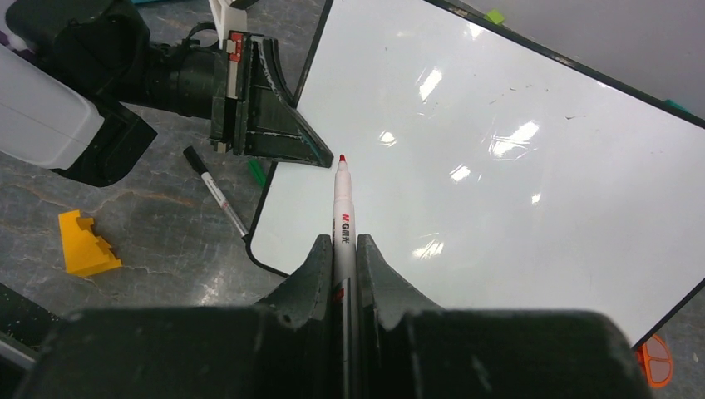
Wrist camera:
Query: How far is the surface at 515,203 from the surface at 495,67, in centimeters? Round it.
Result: That's roughly 12 centimeters.
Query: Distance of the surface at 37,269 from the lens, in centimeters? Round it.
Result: It's roughly 37 centimeters from the lens.
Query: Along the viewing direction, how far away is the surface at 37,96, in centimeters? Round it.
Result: Estimated at 22 centimeters.
